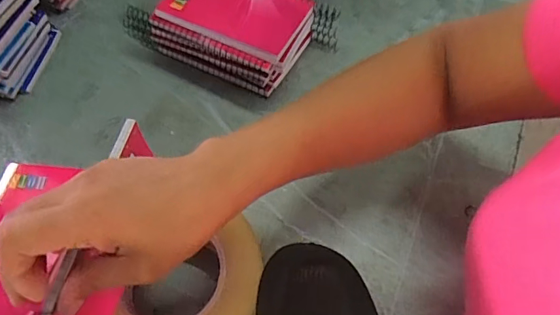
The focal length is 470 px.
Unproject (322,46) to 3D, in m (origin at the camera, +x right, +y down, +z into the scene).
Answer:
(0.043, -0.115, 0.487)

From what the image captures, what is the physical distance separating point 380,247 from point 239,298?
130mm

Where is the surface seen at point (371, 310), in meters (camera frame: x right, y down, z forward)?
(0.063, 0.105, 0.333)

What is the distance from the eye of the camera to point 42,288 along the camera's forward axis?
0.22 m

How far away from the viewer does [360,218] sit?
0.40 m

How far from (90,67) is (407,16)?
0.34 meters

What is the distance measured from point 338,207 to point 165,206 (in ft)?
0.68

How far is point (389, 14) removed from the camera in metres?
0.51

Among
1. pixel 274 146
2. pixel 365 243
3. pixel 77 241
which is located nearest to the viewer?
pixel 77 241

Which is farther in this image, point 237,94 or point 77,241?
point 237,94

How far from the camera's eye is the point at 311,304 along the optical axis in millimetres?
326

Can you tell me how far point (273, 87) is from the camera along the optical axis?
45.1cm

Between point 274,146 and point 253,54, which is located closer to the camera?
point 274,146

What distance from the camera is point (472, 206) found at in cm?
40.5

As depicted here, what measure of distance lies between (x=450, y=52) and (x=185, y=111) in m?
0.24

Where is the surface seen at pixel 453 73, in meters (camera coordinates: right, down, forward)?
(0.115, -0.056, 0.319)

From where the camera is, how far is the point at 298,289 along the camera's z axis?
32.8cm

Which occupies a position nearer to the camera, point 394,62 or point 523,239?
point 523,239

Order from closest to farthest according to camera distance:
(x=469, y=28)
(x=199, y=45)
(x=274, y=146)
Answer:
(x=274, y=146)
(x=469, y=28)
(x=199, y=45)

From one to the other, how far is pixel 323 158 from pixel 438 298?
0.532 feet

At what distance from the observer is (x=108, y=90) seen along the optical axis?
0.46 metres

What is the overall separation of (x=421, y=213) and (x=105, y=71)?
33.2cm

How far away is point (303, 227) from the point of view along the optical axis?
1.292ft
